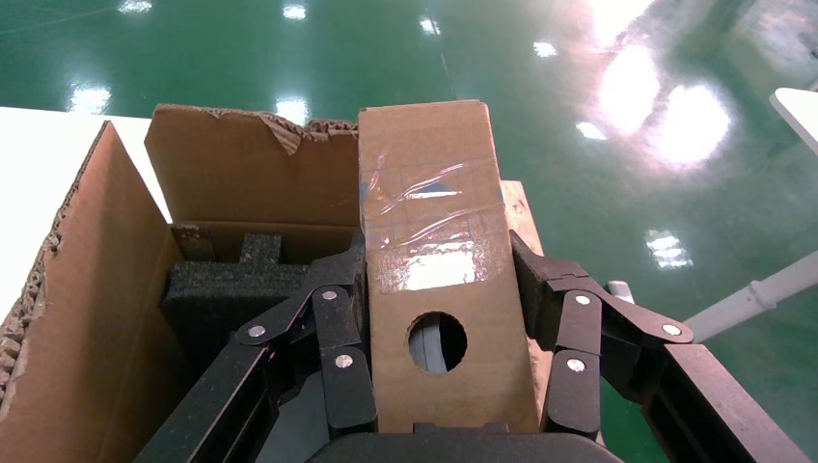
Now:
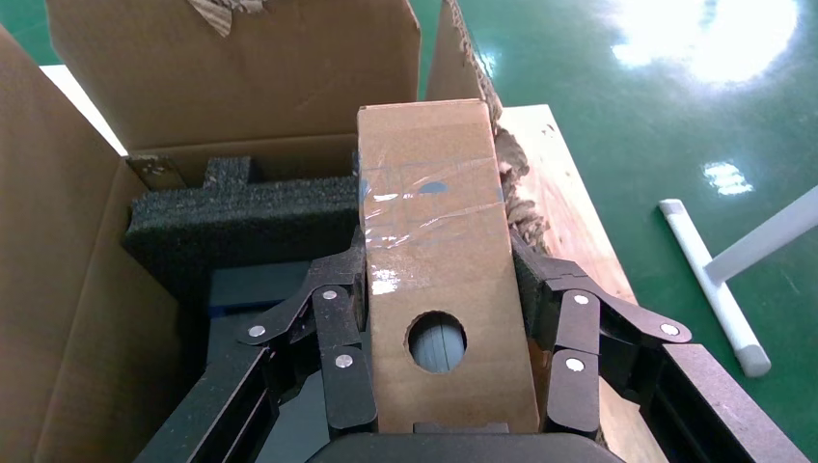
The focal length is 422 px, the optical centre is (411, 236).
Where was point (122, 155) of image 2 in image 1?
[169, 223]
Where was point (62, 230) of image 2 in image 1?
[126, 300]
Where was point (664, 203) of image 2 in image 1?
[612, 283]
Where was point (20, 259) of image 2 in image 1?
[101, 331]
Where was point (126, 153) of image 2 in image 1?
[172, 222]
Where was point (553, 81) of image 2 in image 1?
[526, 158]
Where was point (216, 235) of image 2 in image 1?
[244, 307]
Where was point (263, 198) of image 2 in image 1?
[292, 279]
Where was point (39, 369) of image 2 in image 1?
[98, 427]
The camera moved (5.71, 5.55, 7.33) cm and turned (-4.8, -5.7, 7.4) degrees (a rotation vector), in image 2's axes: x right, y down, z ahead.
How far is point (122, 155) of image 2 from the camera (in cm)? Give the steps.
Match in image 1: (169, 223)
Lens distortion: small
With the camera's turn undone = (169, 223) rotated by (4.8, 5.7, -7.4) degrees = (219, 216)
Parallax in x = 219 - 122 = 97 px
Pixels from centre = 219 - 411 = -192 px
Depth = (focal length × move right - pixels from centre × move ahead) / parallax = (422 × 5.71 - (-192) × 7.33) / 97 = (2409.62 - (-1407.36)) / 97 = 3816.98 / 97 = 39.4 cm
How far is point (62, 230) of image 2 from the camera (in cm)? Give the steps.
Match in image 1: (126, 300)
Lens distortion: small
With the camera's turn undone = (126, 300) rotated by (4.8, 5.7, -7.4) degrees = (194, 293)
Parallax in x = 194 - 62 = 132 px
Pixels from centre = 194 - 411 = -217 px
Depth = (focal length × move right - pixels from centre × move ahead) / parallax = (422 × 5.71 - (-217) × 7.33) / 132 = (2409.62 - (-1590.61)) / 132 = 4000.23 / 132 = 30.3 cm
